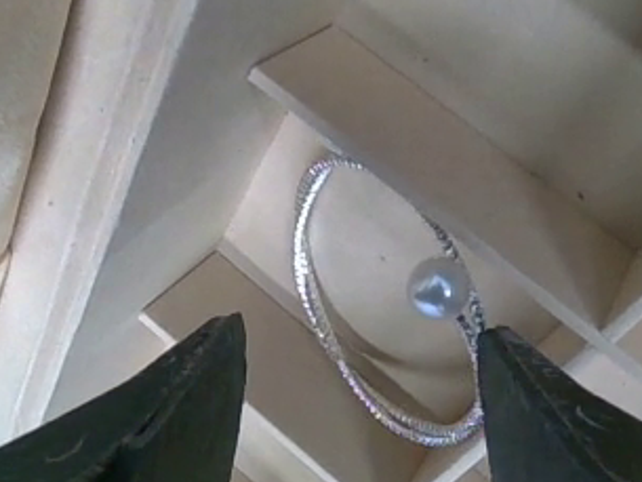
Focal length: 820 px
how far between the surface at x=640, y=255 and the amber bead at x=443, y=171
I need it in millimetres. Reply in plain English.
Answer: I can't find the amber bead in this picture.
